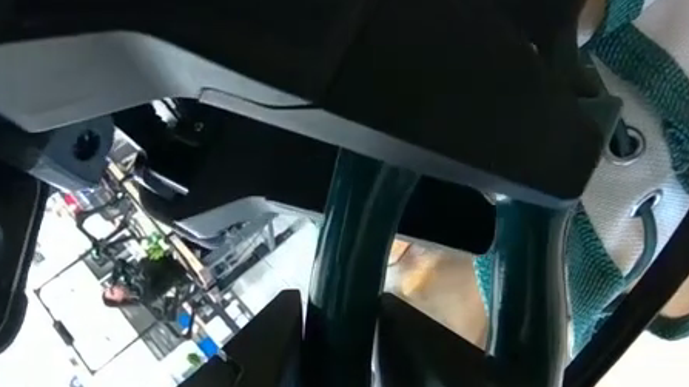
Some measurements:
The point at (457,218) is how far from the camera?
4.4 inches

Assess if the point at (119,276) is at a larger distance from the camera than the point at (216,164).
yes

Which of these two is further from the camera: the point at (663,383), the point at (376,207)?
the point at (663,383)

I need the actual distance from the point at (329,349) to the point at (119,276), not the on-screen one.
148.3 inches

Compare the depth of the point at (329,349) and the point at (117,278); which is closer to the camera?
the point at (329,349)

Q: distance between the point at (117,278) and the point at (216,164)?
147.1 inches

